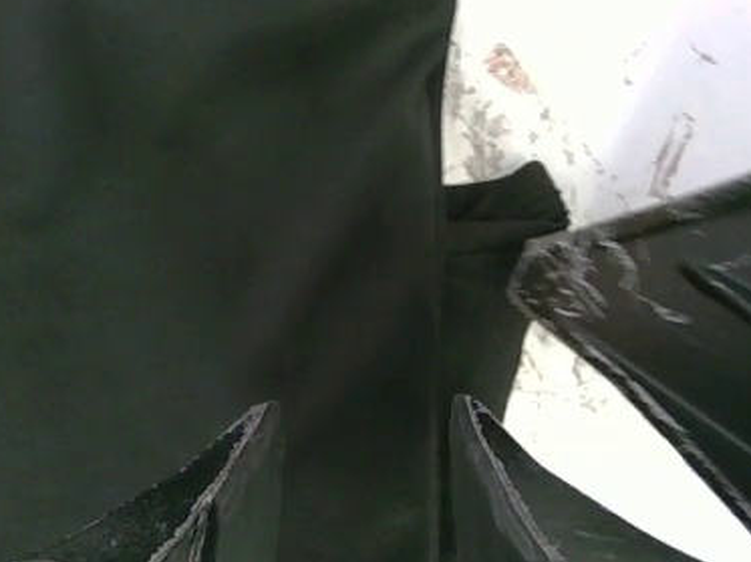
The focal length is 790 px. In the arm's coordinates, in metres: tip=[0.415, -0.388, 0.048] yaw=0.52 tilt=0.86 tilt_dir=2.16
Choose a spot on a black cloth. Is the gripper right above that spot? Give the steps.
Black cloth: at (81, 186)
Where the gripper would land: (370, 413)
Offset right in the picture ~ -0.062 m
Offset up in the picture ~ 0.049 m
Picture right, in the arm's axes = (cos(yaw), sin(yaw)) = (cos(0.52), sin(0.52)) = (0.868, 0.497)
Picture up, in the arm's axes = (-sin(yaw), cos(yaw)) = (-0.497, 0.868)
Move = offset right * picture right + offset up * picture up = -0.062 * (0.868, 0.497) + 0.049 * (-0.497, 0.868) = (-0.078, 0.012) m
New position = tip + move = (0.415, -0.388) + (-0.078, 0.012) = (0.337, -0.376) m
Distance to move = sqrt((-0.078)**2 + 0.012**2) = 0.079 m
Lined up (within 0.02 m)? 0.079 >= 0.02, so no
